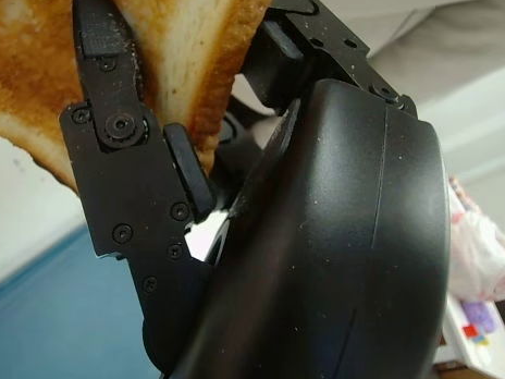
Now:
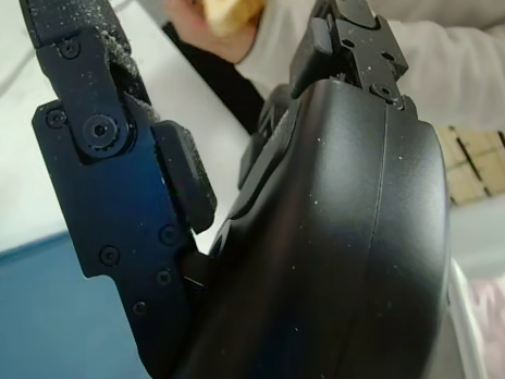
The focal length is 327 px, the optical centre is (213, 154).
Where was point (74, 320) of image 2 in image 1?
[70, 342]
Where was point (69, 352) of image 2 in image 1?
[74, 374]
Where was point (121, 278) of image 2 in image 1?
on the gripper
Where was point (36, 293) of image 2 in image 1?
[22, 330]
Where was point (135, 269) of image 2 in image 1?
on the gripper
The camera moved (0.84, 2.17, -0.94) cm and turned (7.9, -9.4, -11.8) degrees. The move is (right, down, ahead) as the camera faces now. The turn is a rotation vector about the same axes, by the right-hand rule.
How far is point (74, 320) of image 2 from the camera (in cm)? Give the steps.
Match in image 1: (70, 342)
Lens distortion: small
Without the rotation = (70, 342) rotated by (-7.9, 9.4, 11.8) degrees = (81, 362)
Shift in y = 362 - 320 = 42 px
Pixels from centre = 362 - 154 = 208 px
Depth = (focal length · move down - pixels from centre · move ahead) / shift = (327 · 2.17 - 208 · (-0.94)) / 42 = (709.59 - (-195.52)) / 42 = 905.11 / 42 = 21.6 cm
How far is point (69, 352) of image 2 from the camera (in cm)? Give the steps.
Match in image 1: (74, 374)
Lens distortion: small
Without the rotation = (74, 374) rotated by (-7.9, 9.4, 11.8) degrees = (76, 397)
Shift in y = 397 - 352 = 45 px
Pixels from centre = 397 - 154 = 243 px
Depth = (focal length · move down - pixels from centre · move ahead) / shift = (327 · 2.17 - 243 · (-0.94)) / 45 = (709.59 - (-228.42)) / 45 = 938.01 / 45 = 20.8 cm
